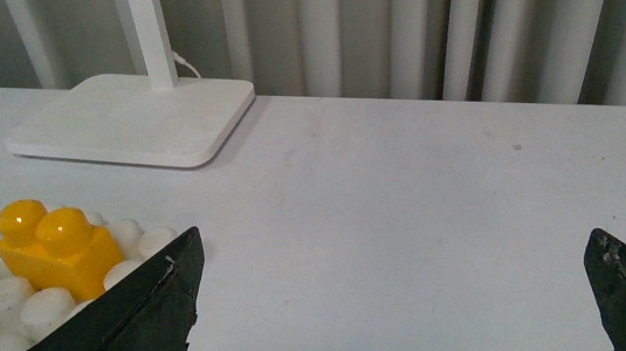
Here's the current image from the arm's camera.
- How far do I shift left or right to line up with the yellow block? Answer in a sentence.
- The side-to-side move that centers the gripper on the yellow block is 166 millimetres left.
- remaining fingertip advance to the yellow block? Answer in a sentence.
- The forward offset of the yellow block from the gripper's fingertips along the gripper's pointing direction is 109 millimetres.
